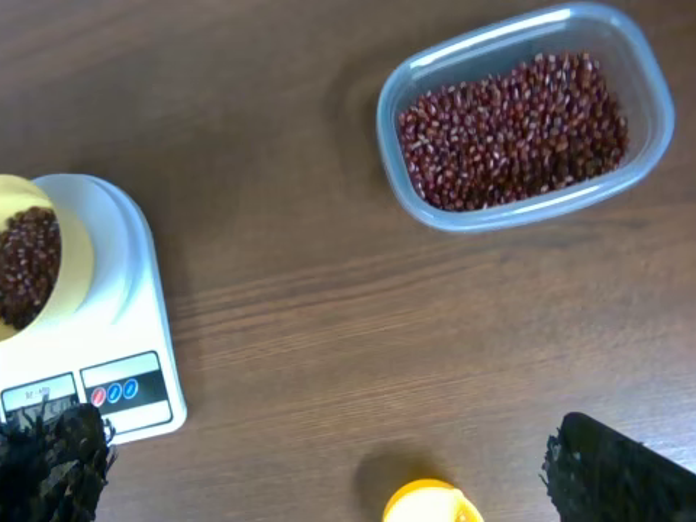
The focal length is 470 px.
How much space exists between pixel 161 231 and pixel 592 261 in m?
0.332

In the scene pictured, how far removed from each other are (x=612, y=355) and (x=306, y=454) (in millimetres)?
223

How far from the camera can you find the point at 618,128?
29.6cm

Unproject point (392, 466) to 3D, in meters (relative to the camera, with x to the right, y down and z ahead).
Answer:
(0.031, 0.144, 0.331)

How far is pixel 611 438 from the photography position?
0.263 ft

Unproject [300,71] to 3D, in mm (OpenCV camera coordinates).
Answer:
(-40, -158, 392)

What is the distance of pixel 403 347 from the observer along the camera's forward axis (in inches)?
13.49

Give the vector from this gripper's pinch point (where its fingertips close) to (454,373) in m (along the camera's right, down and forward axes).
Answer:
(0.078, 0.044, 0.239)

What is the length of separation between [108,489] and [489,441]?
0.293m

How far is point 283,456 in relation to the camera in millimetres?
344

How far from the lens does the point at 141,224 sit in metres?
0.369

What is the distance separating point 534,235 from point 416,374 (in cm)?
13.0

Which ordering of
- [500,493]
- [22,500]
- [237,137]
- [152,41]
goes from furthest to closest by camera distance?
[152,41], [237,137], [500,493], [22,500]

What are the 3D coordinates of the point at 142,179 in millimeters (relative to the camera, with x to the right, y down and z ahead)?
(-177, -71, 400)

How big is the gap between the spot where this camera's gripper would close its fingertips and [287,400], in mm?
268

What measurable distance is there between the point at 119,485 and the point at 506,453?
0.960 ft

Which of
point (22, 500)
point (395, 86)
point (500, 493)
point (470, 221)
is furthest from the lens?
point (500, 493)

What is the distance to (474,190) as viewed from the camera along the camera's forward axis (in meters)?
0.315

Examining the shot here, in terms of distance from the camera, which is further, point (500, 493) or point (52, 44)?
point (52, 44)

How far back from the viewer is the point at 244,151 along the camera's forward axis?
1.275 feet

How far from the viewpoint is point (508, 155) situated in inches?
12.65

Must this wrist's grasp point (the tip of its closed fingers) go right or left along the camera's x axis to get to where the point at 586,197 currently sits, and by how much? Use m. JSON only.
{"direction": "right", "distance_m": 0.138}

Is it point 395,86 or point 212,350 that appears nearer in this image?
point 395,86

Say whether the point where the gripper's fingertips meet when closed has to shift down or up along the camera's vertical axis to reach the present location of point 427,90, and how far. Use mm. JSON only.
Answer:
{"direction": "up", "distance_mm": 149}

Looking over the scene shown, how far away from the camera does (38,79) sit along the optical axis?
17.17 inches

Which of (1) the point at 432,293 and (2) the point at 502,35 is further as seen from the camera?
(1) the point at 432,293

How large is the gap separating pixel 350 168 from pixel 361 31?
0.120 meters
